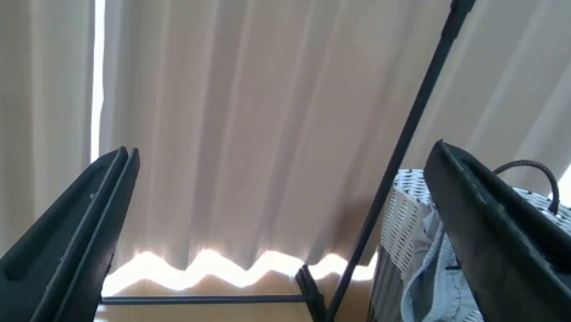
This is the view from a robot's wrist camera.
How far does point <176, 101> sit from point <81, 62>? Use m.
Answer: 0.193
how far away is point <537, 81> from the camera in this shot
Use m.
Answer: 1.102
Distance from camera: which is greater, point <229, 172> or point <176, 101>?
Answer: point <229, 172>
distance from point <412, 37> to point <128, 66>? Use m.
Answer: 0.610
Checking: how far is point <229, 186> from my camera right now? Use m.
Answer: 0.976
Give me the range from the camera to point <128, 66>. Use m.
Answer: 0.743
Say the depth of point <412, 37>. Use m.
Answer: 0.918
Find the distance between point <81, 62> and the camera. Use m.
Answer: 0.707
